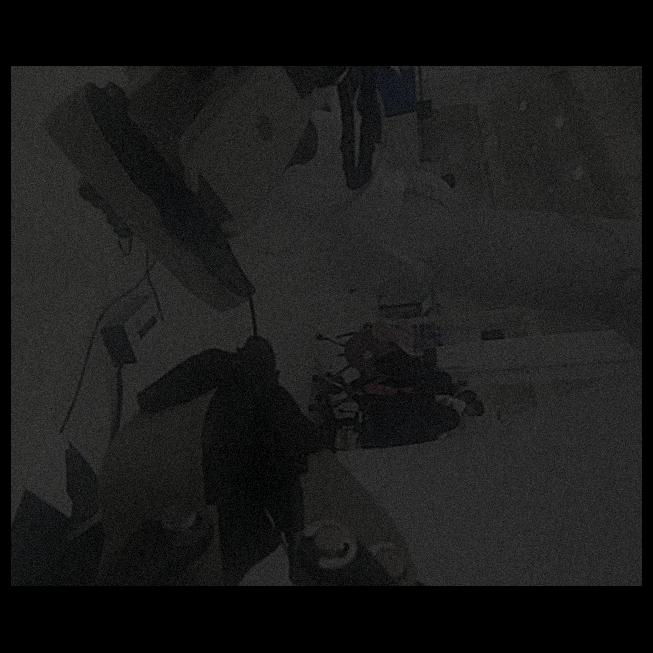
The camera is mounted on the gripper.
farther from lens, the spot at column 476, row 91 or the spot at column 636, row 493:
the spot at column 476, row 91
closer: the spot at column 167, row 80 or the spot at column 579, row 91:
the spot at column 167, row 80
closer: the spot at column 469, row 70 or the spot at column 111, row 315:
the spot at column 111, row 315
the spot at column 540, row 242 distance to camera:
0.5 m
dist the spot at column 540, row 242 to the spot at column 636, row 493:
0.2 m
